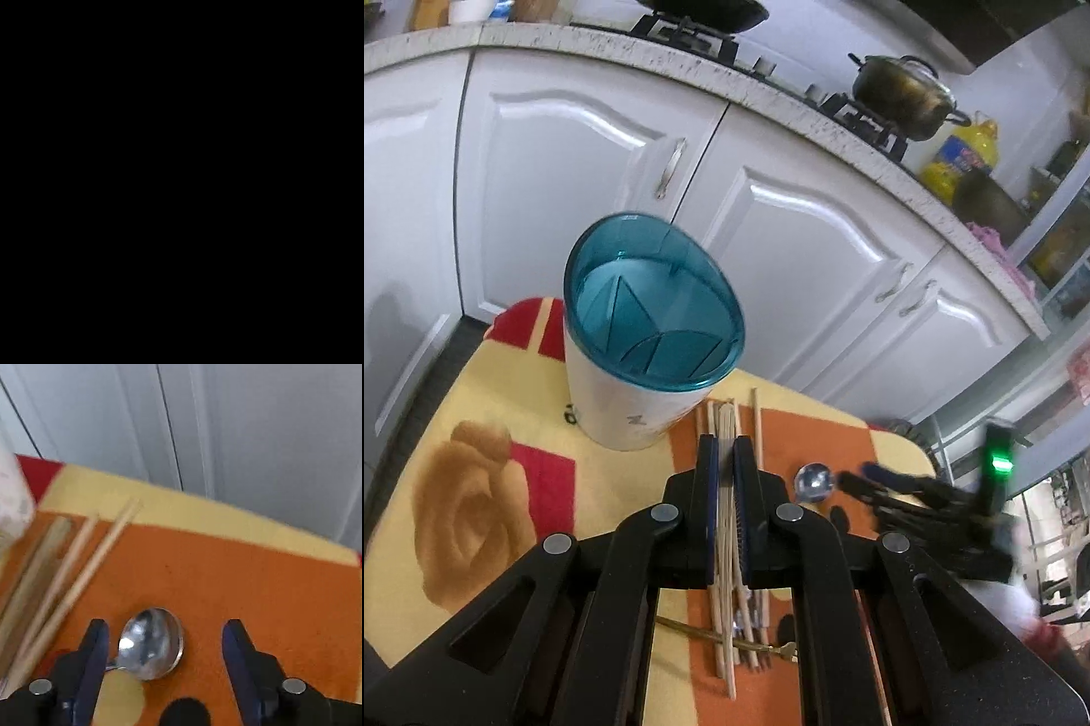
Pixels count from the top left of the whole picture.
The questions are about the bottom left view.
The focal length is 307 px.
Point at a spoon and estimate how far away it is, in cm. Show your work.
Location: (153, 643)
Edges: (121, 630), (181, 658)
Size in the image = √((181 - 121)² + (658 - 630)²) = 66 px
Actual size ≈ 3.4 cm
Depth = focal length · actual size / size in the image = 307 · 3.4 / 66 = 15.8 cm
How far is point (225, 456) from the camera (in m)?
0.542
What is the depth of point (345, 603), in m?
0.160
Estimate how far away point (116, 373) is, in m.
0.485
